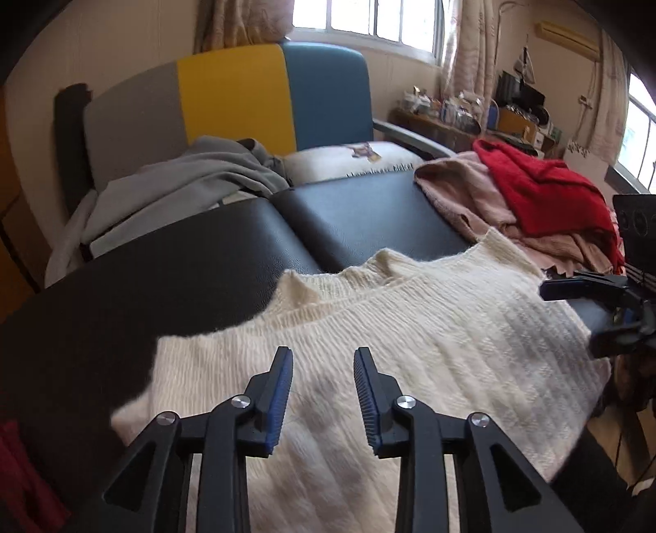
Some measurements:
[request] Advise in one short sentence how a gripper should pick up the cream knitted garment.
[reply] Pinch a thick fold of the fabric gently and lift slowly so the knit doesn't snag or stretch.
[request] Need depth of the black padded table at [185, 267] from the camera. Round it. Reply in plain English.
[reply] The distance from the camera to the black padded table at [185, 267] is 29 cm.
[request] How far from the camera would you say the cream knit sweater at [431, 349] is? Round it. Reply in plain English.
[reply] Along the camera's viewing axis, the cream knit sweater at [431, 349] is 18 cm out.
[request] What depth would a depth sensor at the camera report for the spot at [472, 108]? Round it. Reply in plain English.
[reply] Relative to the camera, the spot at [472, 108] sits at a depth of 108 cm.
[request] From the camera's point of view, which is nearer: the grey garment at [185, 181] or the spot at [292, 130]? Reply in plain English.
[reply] Looking at the grey garment at [185, 181] and the spot at [292, 130], the camera sits closer to the grey garment at [185, 181].
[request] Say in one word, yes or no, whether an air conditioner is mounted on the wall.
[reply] Yes
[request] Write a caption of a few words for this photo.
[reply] Robot grippers facing clothes on a black padded surface
